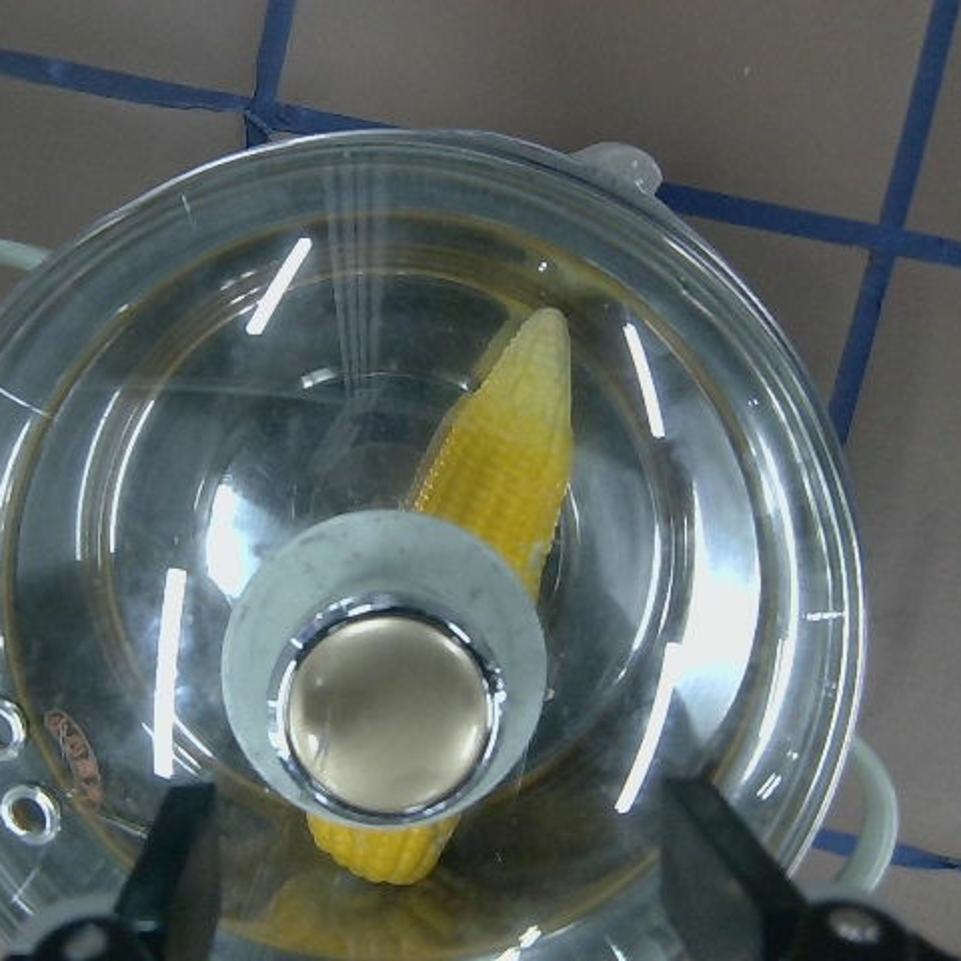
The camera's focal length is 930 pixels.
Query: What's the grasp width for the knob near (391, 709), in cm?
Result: 3.9 cm
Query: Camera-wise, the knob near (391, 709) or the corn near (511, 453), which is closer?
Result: the knob
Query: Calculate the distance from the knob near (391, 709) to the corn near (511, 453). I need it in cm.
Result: 11.7 cm
